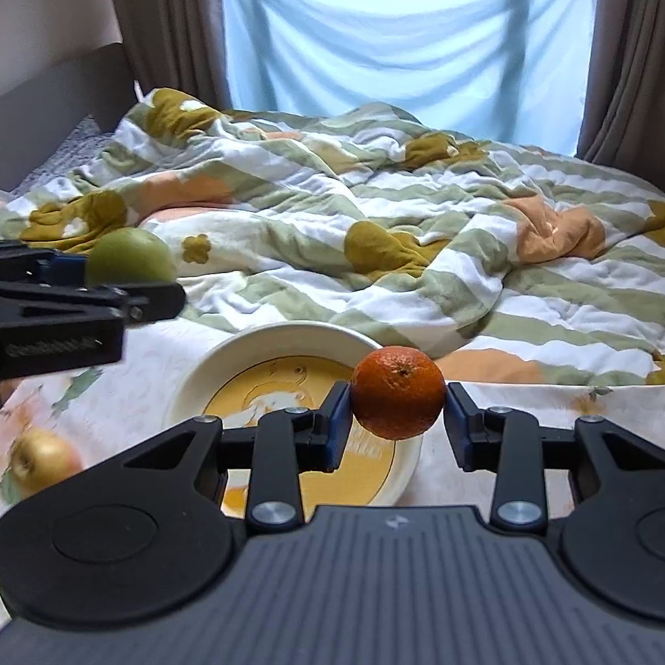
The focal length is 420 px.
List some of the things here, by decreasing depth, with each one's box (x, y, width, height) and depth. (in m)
1. patterned pillow: [12, 116, 101, 80]; 1.051 m
2. round plate: [167, 322, 255, 194]; 0.339 m

